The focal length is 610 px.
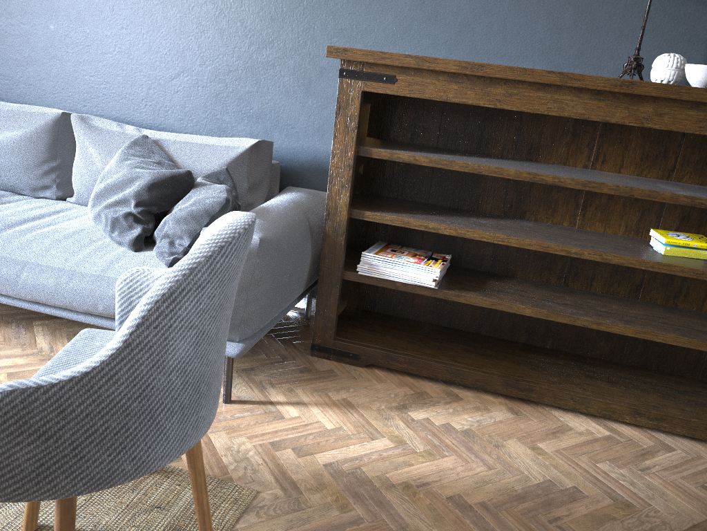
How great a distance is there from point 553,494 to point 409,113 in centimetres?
150

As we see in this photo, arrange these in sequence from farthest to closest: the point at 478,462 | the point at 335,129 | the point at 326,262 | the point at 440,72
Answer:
the point at 326,262 > the point at 335,129 > the point at 440,72 > the point at 478,462

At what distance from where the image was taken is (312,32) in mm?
2518

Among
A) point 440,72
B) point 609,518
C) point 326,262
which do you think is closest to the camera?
point 609,518

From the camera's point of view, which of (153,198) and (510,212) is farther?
(510,212)

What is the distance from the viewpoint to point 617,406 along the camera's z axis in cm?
219

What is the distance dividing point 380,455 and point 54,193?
6.03 feet

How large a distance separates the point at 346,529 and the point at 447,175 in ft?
4.79

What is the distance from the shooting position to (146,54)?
274 cm

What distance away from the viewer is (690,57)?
2.19m

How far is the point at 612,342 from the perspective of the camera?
8.22ft

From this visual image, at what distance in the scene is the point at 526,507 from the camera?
172cm

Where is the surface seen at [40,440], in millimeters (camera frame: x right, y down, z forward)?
(-507, 266, 991)

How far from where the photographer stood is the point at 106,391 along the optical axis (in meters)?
1.01

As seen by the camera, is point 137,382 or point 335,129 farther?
point 335,129

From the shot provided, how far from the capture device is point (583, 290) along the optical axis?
2475 millimetres

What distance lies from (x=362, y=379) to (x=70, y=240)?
1175 mm

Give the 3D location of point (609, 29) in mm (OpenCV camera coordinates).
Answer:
(936, -897, 2235)

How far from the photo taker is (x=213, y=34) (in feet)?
8.63

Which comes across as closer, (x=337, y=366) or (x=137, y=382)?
(x=137, y=382)

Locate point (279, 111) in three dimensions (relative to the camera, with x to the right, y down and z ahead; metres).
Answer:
(-0.32, -0.71, 2.65)

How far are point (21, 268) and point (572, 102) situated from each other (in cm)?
190

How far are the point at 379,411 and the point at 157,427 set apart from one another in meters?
1.13
